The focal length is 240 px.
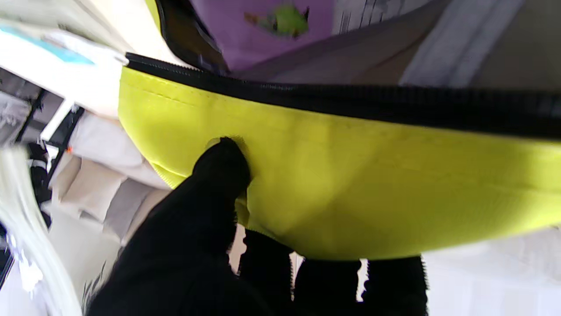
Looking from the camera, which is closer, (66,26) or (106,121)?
(66,26)

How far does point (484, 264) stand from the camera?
0.431 metres

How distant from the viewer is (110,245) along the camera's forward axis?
760mm

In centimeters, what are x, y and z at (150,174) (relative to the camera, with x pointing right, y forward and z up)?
(-37.6, 76.8, -3.7)

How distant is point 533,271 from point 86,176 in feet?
4.055

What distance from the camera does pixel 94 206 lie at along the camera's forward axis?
32.40 inches

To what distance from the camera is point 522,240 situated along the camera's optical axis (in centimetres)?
42.2

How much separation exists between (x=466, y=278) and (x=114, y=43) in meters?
0.709

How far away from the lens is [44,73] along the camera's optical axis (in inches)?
23.59

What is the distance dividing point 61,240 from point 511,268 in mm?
1204

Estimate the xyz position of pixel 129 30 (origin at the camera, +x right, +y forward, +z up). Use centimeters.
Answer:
(-17.9, 30.6, 17.1)

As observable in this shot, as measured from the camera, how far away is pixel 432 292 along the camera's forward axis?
44.6 centimetres

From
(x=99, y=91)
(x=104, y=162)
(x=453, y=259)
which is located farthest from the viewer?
(x=104, y=162)

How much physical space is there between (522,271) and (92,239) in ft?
3.582

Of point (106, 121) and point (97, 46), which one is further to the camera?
point (106, 121)

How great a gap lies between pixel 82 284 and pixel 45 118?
862 millimetres

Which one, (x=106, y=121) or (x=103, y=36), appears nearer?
(x=103, y=36)

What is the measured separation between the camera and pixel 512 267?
1.371 feet

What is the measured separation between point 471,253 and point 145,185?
881mm

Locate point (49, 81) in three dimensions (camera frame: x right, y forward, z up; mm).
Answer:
(-621, 669, 229)

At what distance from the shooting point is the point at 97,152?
2.745 feet

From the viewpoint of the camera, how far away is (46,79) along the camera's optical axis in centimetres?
65.7

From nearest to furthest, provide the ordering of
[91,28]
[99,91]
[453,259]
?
[91,28], [453,259], [99,91]
